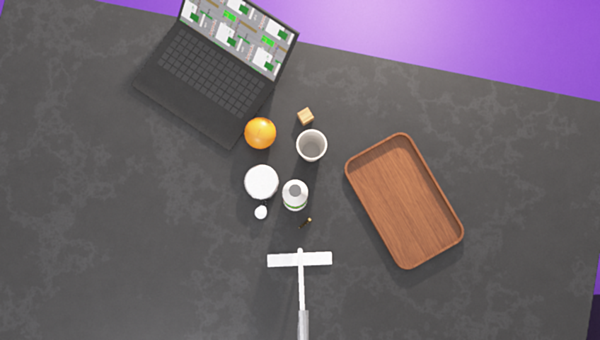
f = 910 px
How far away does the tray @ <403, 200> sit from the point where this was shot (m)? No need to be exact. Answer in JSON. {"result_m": 2.3}
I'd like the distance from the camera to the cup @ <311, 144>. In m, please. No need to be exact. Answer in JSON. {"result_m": 2.3}
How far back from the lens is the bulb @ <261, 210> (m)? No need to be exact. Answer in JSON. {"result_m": 2.3}
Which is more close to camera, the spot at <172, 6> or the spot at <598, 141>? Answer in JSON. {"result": "spot at <598, 141>"}
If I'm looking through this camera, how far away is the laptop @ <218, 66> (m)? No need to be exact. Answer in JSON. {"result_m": 2.4}
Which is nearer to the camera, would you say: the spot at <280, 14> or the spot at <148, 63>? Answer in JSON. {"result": "spot at <148, 63>"}
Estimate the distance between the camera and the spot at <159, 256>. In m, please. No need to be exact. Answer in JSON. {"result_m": 2.3}
